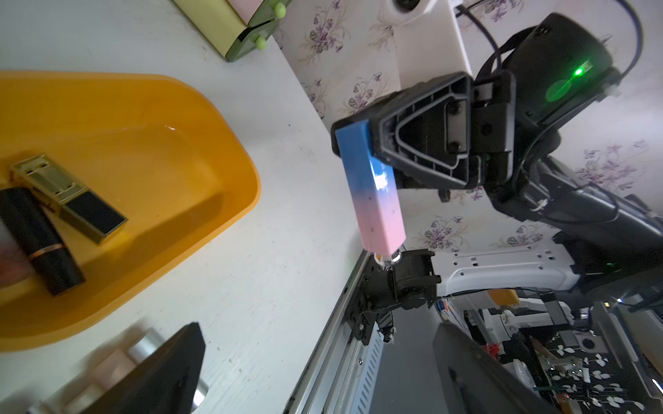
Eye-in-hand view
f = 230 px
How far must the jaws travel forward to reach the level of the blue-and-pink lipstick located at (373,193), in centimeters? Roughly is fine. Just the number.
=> 5
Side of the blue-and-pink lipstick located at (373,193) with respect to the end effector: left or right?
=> right
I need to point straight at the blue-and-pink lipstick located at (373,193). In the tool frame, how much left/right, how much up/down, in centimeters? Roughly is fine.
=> right by 2, up by 4
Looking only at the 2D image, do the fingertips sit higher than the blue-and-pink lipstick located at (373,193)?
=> no
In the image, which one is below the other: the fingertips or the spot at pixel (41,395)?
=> the spot at pixel (41,395)
